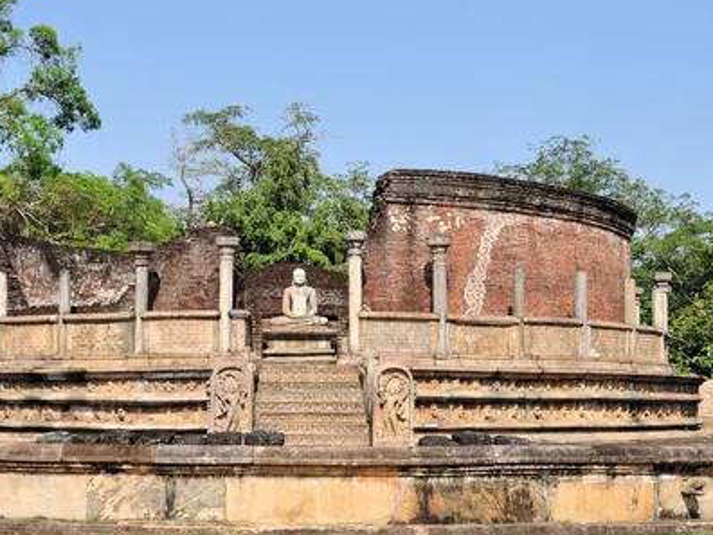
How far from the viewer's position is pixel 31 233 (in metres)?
29.3

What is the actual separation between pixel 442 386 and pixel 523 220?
671 cm

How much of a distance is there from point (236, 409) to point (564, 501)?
203 inches

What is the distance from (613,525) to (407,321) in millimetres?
6612

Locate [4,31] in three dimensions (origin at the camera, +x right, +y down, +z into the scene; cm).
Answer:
(-1114, -747, 3252)

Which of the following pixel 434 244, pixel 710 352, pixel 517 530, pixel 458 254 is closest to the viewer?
pixel 517 530

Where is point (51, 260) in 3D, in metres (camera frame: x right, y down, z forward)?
(-6.62, -0.16, 22.18)

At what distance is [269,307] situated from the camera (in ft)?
70.6

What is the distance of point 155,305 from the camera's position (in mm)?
22339

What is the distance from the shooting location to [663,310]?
19.5 m

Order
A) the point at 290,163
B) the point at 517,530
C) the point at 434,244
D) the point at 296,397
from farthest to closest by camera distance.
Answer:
1. the point at 290,163
2. the point at 434,244
3. the point at 296,397
4. the point at 517,530

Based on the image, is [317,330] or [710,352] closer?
[317,330]

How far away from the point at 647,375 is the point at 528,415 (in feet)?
8.45

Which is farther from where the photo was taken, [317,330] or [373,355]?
[317,330]

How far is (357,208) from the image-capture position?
1341 inches

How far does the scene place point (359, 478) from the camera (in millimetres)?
8452

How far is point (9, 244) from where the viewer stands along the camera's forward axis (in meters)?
21.7

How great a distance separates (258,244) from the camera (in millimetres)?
32515

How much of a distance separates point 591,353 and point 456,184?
197 inches

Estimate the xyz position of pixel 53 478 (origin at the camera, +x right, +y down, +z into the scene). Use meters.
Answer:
(-2.55, 1.77, 8.53)

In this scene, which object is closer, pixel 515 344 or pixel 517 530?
pixel 517 530

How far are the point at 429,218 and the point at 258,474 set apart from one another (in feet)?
39.2

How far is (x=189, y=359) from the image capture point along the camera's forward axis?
14735mm
